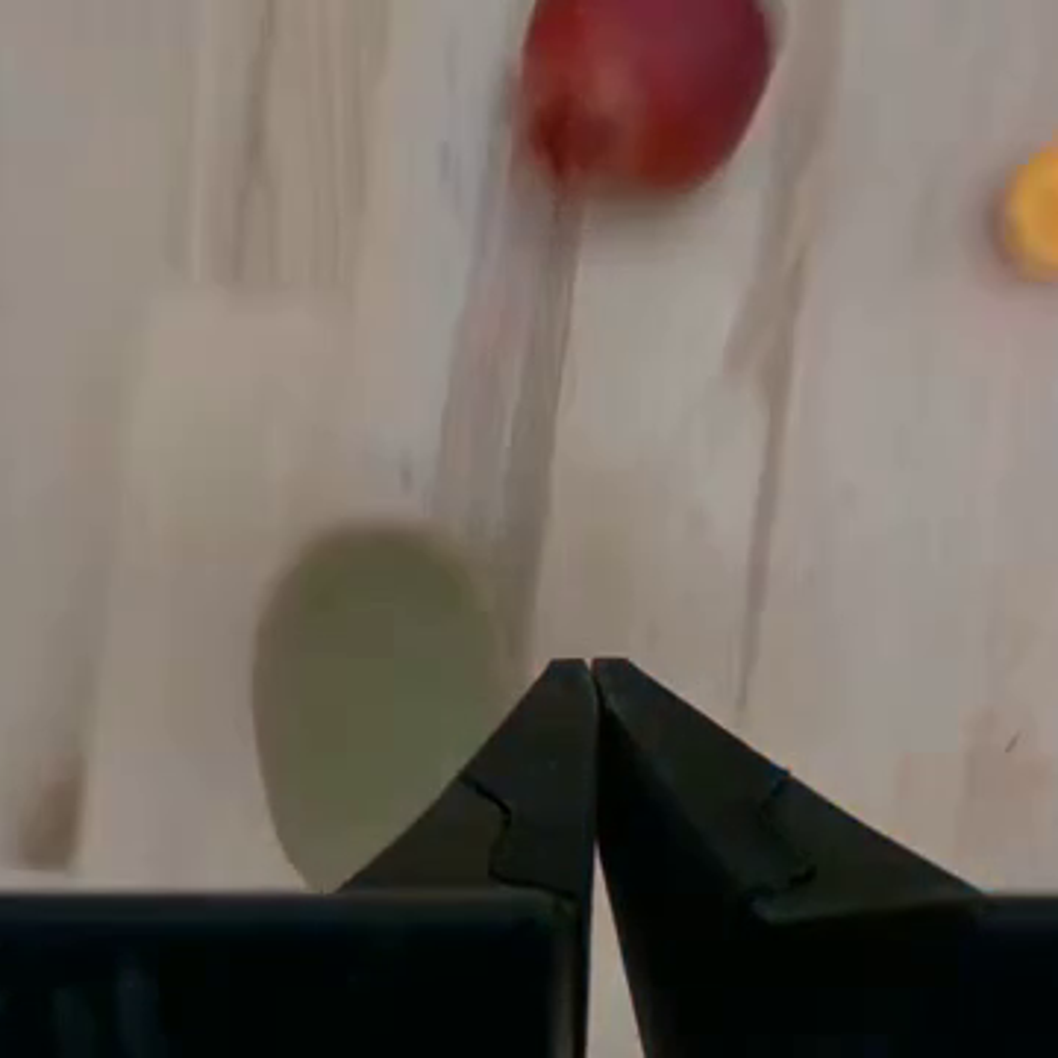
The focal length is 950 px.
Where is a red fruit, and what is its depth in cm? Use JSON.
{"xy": [642, 69], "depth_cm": 16.1}
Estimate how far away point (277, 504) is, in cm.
20.9
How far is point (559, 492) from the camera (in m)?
0.204
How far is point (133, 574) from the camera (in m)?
0.211
